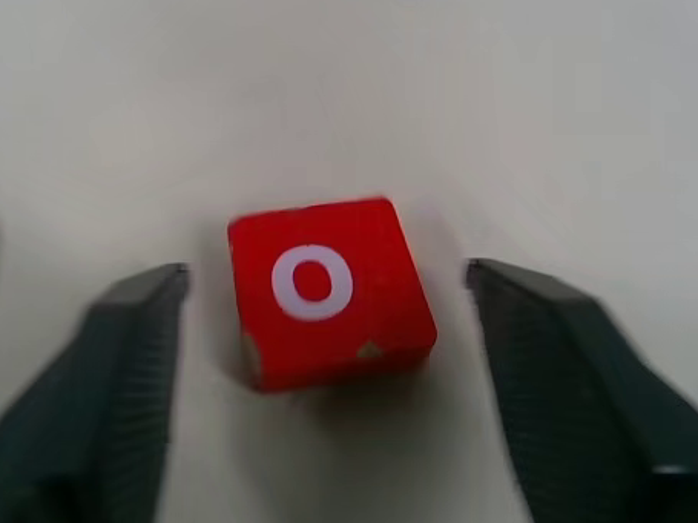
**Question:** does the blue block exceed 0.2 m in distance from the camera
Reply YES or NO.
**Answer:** not in frame

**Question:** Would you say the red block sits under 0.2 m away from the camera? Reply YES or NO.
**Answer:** YES

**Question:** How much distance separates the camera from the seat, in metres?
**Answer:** not visible

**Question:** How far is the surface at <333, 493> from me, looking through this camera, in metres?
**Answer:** 0.100 m

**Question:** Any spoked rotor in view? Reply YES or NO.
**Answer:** NO

